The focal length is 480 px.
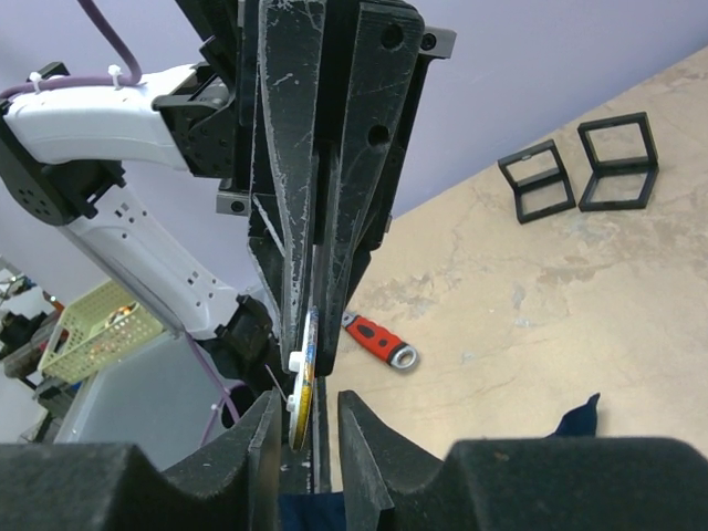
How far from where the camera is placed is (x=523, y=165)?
73.2 cm

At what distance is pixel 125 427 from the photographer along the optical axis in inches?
30.65

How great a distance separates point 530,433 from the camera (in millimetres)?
438

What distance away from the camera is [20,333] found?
1.56m

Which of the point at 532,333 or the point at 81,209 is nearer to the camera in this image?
the point at 81,209

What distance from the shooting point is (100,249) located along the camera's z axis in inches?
18.59

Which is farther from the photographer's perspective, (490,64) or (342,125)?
(490,64)

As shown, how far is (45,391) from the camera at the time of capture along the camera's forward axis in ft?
3.98

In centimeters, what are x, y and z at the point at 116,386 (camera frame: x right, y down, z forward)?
(-46.2, 23.5, 89.4)

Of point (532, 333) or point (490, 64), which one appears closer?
point (532, 333)

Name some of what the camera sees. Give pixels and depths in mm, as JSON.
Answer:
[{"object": "brooch", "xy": [305, 376], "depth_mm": 129}]

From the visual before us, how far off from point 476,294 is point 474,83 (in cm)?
34.2

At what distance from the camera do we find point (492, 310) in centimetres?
56.4

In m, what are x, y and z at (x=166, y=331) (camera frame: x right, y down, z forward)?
(-0.385, 0.135, 0.955)

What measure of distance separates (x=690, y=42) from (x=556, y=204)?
0.35 m

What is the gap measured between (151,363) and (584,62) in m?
0.89

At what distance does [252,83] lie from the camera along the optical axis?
18.1 centimetres

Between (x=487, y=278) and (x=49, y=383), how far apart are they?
1.17 m
